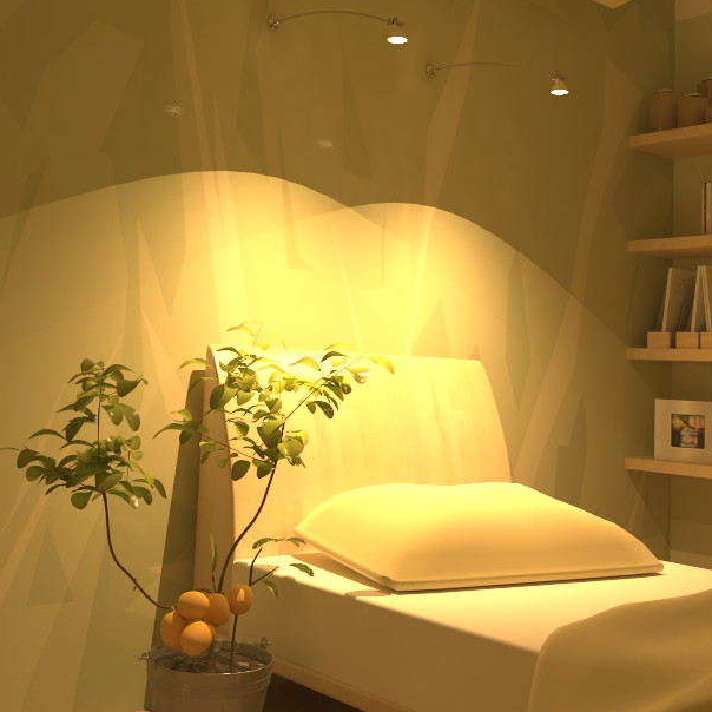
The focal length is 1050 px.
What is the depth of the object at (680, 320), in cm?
390.2
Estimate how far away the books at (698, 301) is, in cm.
378.8
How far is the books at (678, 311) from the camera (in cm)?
388.6
